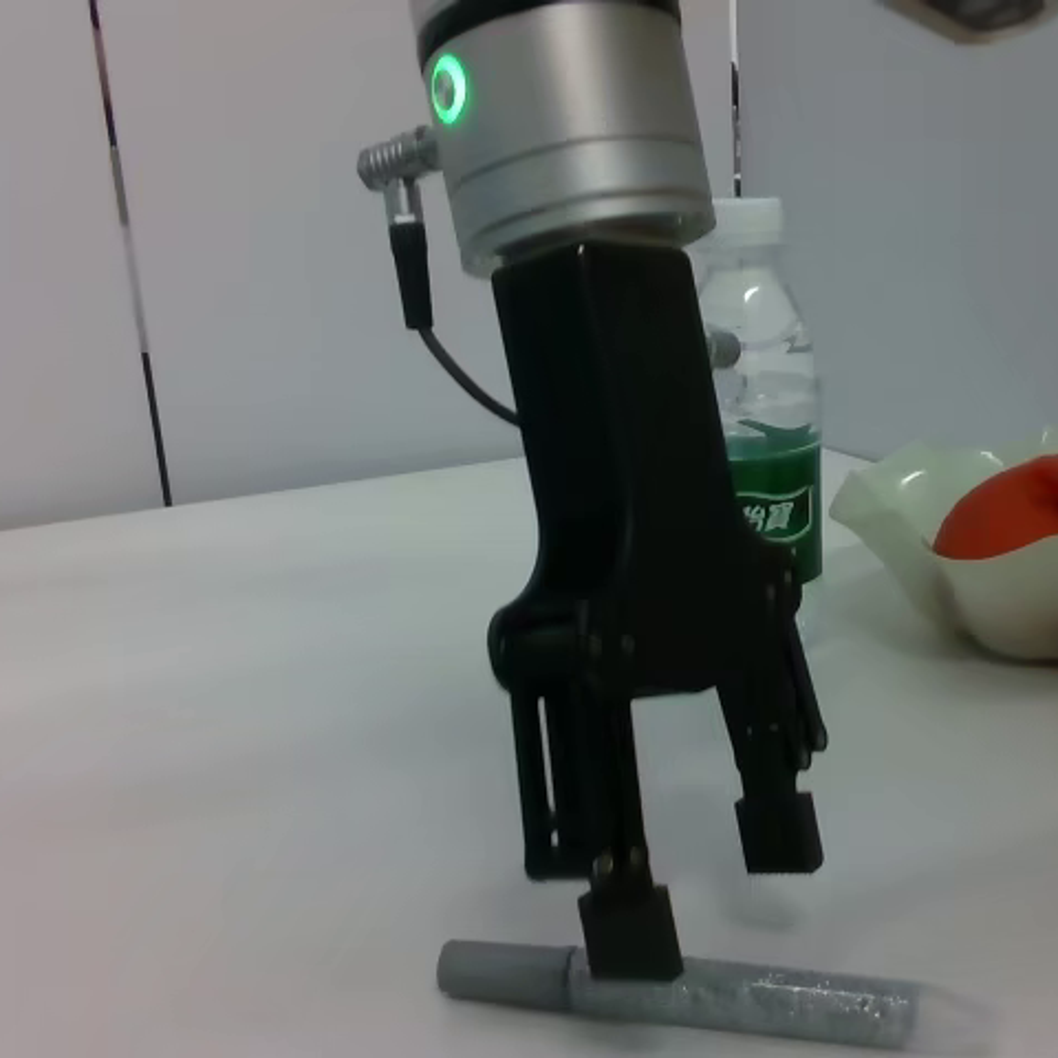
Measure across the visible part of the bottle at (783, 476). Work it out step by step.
True span ≈ 18.2 cm
Edge pixels: (733, 198), (813, 636)
Span in the image = √((813 − 733)² + (636 − 198)²) = 445 px
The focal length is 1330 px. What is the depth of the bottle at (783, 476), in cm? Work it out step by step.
Depth = focal length × true span ÷ span in the image = 1330 × 18.2 ÷ 445 = 54.4 cm
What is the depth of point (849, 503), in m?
0.54
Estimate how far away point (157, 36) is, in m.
0.78
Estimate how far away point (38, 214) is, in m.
0.77
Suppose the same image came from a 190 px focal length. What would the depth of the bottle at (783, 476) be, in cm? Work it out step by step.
Depth = focal length × true span ÷ span in the image = 190 × 18.2 ÷ 445 = 7.8 cm
